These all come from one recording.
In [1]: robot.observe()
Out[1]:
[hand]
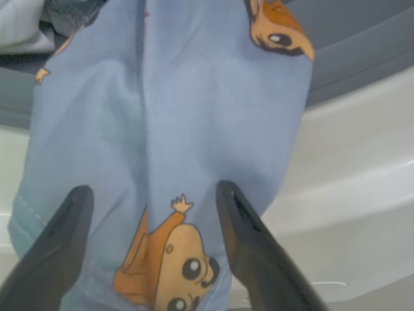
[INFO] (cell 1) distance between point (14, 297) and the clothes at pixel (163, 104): 6.2 cm
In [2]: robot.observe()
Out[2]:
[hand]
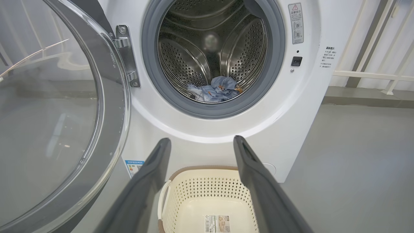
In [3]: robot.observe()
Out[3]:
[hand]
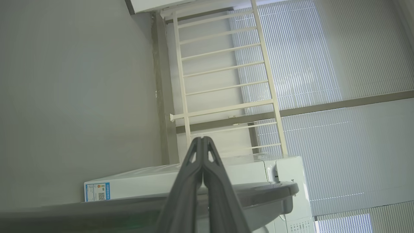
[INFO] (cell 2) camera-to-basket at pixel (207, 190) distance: 53.3 cm
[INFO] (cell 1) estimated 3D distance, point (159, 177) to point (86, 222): 2.5 cm
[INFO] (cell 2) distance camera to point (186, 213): 49.7 cm
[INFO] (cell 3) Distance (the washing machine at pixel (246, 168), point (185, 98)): 95.2 cm
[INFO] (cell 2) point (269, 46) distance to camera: 35.9 cm
